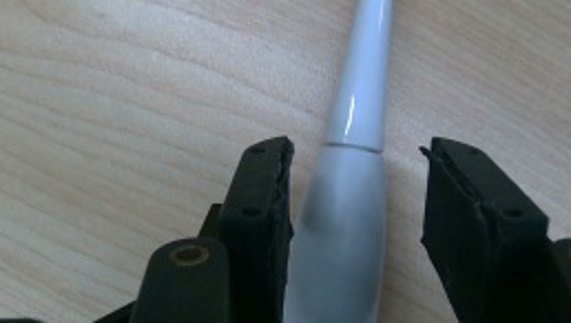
Does the point at column 344, row 113 appear closer to the camera than the point at column 339, row 279 in this picture?
Answer:
No.
Which has the lower depth value, the point at column 468, row 43 or the point at column 470, row 186?
Answer:
Looking at the point at column 468, row 43 and the point at column 470, row 186, the camera sits closer to the point at column 470, row 186.
Give an estimate of the distance between the point at column 29, row 215 and the point at column 470, row 186. In centimeters, please.
Answer:
The direct distance between the point at column 29, row 215 and the point at column 470, row 186 works out to 12.0cm.
Which is closer to the camera if you compare the point at column 29, row 215 and the point at column 187, row 268?
Answer:
The nearer to the camera, of the point at column 29, row 215 and the point at column 187, row 268, is the point at column 187, row 268.
What's the spatial distance between the point at column 344, row 113 and the point at column 91, row 98? In centimeters, please.
Answer:
The direct distance between the point at column 344, row 113 and the point at column 91, row 98 works out to 7.3cm.
how far the point at column 468, row 43 from the point at column 187, row 268
In centimeters, please.
Answer:
The distance separating the point at column 468, row 43 and the point at column 187, row 268 is roughly 10.5cm.
distance from camera to the point at column 91, row 98? In centimeters, please.
Answer:
From the viewpoint of this photo, the point at column 91, row 98 is 14.1cm away.
